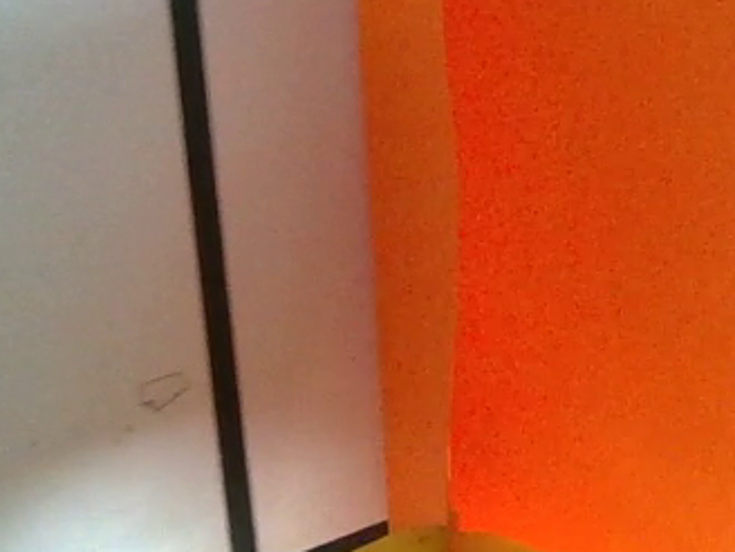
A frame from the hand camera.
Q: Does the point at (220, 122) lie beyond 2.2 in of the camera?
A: yep
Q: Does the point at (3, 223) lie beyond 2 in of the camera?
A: yep
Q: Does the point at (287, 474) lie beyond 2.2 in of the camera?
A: yep
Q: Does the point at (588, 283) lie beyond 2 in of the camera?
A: yep
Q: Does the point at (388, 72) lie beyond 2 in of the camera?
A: yep
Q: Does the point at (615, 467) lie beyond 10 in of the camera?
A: nope
